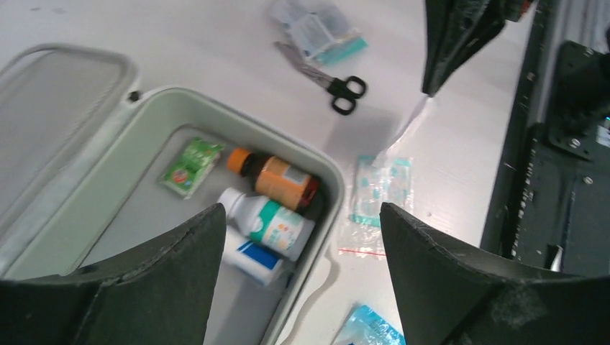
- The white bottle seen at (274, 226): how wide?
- Around 4.4 centimetres, I'd say.
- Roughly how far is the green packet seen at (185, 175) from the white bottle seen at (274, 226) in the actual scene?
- Around 11.6 centimetres, point to point.
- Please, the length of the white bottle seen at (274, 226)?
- close to 10.0 centimetres
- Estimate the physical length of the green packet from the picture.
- Roughly 6.4 centimetres.
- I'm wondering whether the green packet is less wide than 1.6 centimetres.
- No.
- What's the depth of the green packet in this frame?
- Its depth is about 33.6 centimetres.
